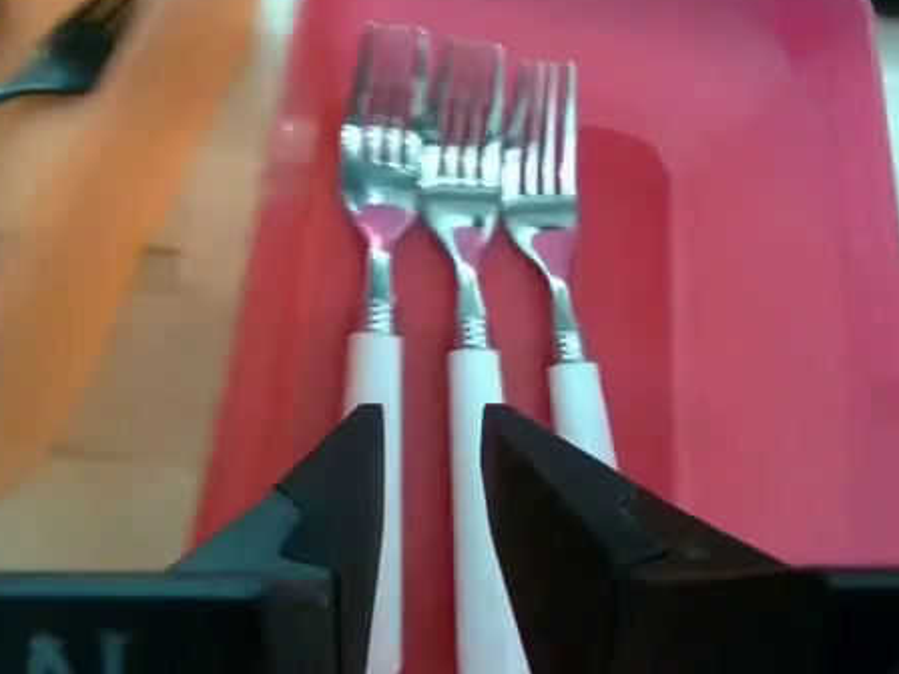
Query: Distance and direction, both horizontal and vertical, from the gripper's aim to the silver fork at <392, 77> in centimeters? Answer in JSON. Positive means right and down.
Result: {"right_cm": -0.9, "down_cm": -5.6}
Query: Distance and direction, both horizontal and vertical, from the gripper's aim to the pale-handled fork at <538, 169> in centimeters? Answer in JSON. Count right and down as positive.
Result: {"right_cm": 3.3, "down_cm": -3.1}
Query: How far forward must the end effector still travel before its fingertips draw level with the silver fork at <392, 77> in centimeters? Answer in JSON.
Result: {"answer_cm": 11.1}
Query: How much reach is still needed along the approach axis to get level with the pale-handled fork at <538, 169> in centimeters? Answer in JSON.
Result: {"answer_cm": 9.7}
